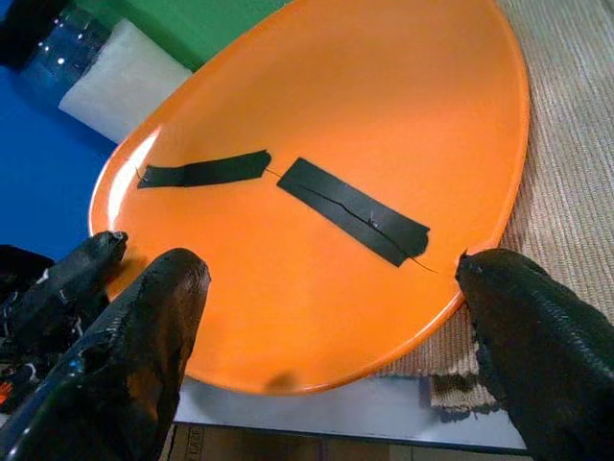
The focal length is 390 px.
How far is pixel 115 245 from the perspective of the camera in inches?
7.76

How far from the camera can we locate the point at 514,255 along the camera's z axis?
0.290ft

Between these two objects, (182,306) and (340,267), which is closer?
(182,306)

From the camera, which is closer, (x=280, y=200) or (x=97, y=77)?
(x=280, y=200)

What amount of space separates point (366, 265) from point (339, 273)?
1.2cm

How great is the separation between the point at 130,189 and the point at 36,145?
8.73 inches

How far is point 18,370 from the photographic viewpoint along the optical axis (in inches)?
7.63

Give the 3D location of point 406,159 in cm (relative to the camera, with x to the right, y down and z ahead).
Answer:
(3.8, -2.6, 15.0)

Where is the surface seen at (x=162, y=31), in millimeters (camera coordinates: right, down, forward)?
(-146, -197, 389)

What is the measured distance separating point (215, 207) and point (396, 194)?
0.343 feet

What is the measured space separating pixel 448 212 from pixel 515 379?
0.196 feet

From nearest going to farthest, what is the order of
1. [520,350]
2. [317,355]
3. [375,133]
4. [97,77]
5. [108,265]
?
[520,350] < [317,355] < [375,133] < [108,265] < [97,77]

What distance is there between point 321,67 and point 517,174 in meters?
0.12

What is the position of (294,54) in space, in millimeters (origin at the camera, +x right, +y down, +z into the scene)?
(-8, -98, 220)

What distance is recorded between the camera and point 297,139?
0.645ft

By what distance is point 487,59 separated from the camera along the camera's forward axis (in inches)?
5.28

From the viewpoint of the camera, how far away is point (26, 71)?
33.9 centimetres

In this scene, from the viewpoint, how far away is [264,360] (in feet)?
0.46

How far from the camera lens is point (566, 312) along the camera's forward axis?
67 millimetres

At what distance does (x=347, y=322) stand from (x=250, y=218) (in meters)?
0.08

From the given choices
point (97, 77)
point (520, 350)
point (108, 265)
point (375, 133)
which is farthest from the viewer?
point (97, 77)

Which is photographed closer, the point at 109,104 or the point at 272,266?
the point at 272,266

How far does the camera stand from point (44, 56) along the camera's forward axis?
1.073 ft
